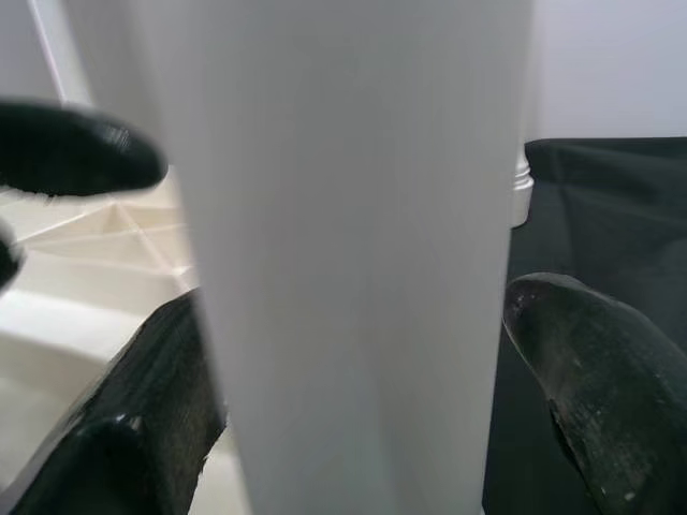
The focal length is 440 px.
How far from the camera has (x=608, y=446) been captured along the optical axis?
6.3 cm

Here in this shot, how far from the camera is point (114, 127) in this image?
125 millimetres

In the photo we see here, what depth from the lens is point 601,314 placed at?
0.229 ft

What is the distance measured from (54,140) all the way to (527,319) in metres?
0.127

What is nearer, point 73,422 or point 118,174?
point 73,422

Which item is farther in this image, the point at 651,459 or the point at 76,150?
the point at 76,150

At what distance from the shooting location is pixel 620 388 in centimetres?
6.3

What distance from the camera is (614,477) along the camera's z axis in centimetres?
6.2

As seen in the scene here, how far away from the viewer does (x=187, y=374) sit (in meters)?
0.067

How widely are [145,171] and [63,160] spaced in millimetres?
21

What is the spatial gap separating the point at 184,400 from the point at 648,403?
2.59 inches

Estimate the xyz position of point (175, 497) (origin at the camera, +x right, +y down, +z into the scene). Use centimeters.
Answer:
(-2.5, 3.6, 6.4)

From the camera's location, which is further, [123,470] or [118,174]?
[118,174]

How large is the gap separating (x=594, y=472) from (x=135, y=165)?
13.0 centimetres

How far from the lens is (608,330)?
0.067m

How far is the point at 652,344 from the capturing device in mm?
62

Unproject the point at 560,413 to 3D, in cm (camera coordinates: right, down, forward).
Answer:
(3.7, 2.8, 7.4)

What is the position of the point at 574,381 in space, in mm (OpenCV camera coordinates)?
(38, 21, 72)

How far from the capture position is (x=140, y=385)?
60 millimetres

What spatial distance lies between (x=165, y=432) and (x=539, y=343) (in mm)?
66
